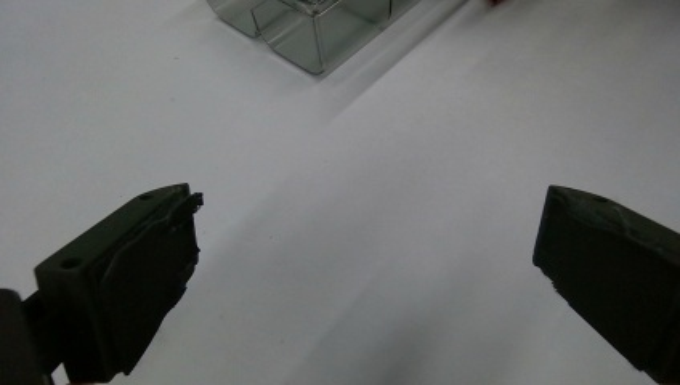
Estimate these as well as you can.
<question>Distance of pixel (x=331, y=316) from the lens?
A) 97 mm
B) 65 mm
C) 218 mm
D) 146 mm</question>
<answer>D)</answer>
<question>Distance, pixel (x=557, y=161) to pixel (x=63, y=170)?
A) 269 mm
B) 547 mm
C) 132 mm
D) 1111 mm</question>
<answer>A)</answer>
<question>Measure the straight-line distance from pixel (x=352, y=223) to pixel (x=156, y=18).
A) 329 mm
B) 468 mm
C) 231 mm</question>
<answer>C)</answer>
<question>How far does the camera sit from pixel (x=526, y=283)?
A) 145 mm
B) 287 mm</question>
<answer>A)</answer>
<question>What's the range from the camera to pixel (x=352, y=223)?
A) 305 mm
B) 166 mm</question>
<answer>B)</answer>
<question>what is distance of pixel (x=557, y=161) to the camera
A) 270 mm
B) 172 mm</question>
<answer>B)</answer>
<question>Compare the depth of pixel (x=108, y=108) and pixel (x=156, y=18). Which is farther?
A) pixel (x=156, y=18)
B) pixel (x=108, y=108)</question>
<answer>A)</answer>
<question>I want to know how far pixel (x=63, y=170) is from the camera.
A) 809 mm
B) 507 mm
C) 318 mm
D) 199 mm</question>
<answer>D)</answer>
